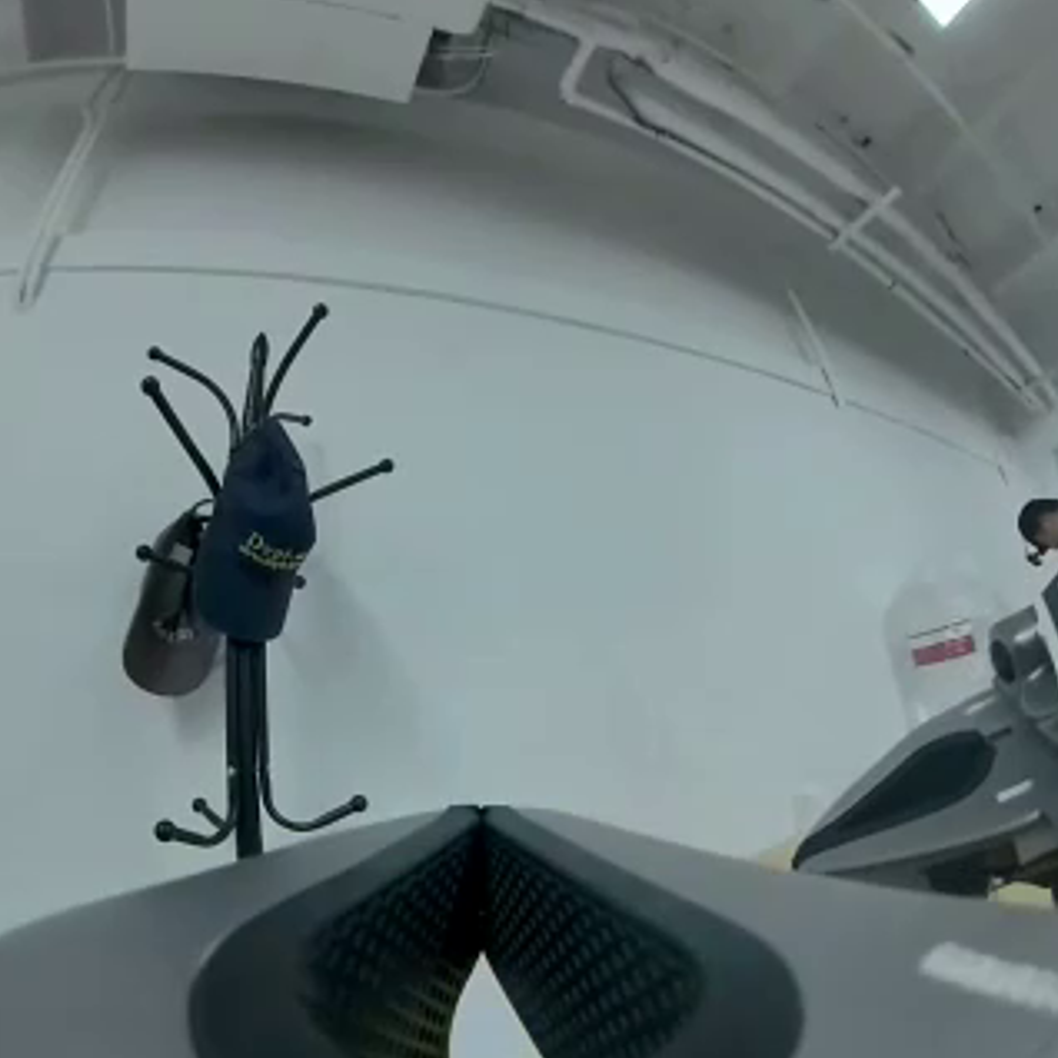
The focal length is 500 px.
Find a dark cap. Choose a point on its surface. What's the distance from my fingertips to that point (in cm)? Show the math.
Where the fingertips would meet: pixel (507, 800), depth ≈ 11.0 cm
Dark cap: pixel (261, 530), depth ≈ 52.0 cm
Forward = object depth − fingertip depth = 52.0 − 11.0 = 41.0 cm
Right of the fingertips ≈ -23.9 cm
Down from the fingertips ≈ -9.7 cm
Total distance = √(forward² + right² + down²) = √(41.0² + (-23.9)² + (-9.7)²) = 48.4 cm
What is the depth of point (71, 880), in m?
0.531
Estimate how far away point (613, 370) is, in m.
1.240
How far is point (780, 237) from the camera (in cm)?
213.0
